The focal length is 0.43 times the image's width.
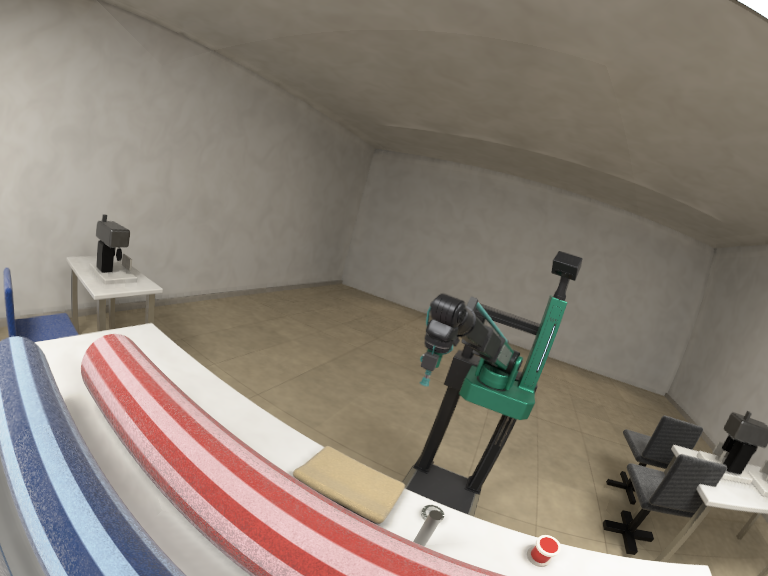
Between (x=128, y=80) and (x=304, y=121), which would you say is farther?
(x=304, y=121)

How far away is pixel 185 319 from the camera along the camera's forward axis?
344.1cm

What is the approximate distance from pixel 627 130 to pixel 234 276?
5.491 m

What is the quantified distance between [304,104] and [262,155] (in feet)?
3.968

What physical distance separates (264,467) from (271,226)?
4978 mm

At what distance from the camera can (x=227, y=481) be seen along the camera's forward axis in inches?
21.16

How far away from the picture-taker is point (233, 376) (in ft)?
8.791

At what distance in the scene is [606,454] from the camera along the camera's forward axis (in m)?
2.661

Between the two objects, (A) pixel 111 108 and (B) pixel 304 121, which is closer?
(A) pixel 111 108

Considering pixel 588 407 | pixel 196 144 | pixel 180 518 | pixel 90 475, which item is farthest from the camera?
pixel 588 407

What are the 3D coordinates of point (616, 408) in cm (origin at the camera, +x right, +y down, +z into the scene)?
(358.7, 185.9, 395.4)

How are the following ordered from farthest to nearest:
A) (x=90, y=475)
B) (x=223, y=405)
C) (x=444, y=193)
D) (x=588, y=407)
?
1. (x=444, y=193)
2. (x=588, y=407)
3. (x=223, y=405)
4. (x=90, y=475)

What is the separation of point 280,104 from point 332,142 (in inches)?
62.62

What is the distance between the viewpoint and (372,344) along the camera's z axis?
14.584 ft

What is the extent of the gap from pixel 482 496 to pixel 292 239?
198.05 inches

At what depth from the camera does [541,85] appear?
94.60 inches

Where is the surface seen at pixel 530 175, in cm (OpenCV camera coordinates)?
(279.3, -214.5, 559.6)

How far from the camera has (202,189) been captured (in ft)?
12.070

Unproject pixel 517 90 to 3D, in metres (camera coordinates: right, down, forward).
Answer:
(1.328, -1.965, 2.678)

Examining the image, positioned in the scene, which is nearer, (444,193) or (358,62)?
(358,62)

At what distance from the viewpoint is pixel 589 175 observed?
4.267m

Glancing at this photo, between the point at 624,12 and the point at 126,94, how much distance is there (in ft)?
14.059

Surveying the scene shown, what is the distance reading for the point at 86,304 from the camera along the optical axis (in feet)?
8.496
